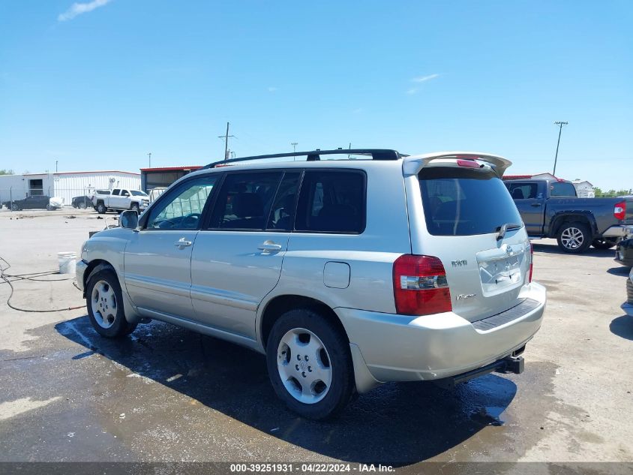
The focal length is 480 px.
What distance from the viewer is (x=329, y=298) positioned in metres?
3.18

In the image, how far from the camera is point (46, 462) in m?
2.96

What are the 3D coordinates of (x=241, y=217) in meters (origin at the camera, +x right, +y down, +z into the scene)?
(-0.64, -0.17, 4.06)

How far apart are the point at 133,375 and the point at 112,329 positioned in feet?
3.56

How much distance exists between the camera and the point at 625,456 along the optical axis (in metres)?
3.08

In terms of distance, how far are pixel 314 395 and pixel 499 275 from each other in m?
1.59

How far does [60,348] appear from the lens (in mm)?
5052

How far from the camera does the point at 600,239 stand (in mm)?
12389

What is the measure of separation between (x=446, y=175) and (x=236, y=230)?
1.75 m

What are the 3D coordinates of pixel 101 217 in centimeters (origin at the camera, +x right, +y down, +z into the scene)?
(-1323, -120, 2925)

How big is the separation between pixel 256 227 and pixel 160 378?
1682 mm

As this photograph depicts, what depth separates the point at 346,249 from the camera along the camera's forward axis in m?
3.19

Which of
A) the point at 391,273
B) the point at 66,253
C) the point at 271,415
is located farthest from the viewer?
the point at 66,253

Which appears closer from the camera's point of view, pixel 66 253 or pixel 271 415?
pixel 271 415

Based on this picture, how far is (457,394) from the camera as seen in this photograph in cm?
402

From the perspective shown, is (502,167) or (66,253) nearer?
(502,167)

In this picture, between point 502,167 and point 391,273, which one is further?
point 502,167

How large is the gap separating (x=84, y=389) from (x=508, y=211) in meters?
3.84

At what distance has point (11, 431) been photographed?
3.34 meters

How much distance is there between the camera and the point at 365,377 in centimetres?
313

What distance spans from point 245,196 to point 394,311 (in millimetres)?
1820

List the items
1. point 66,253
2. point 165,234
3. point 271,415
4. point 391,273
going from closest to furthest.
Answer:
point 391,273 → point 271,415 → point 165,234 → point 66,253

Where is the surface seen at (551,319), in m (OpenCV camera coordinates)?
(3.08, 1.07, 6.23)
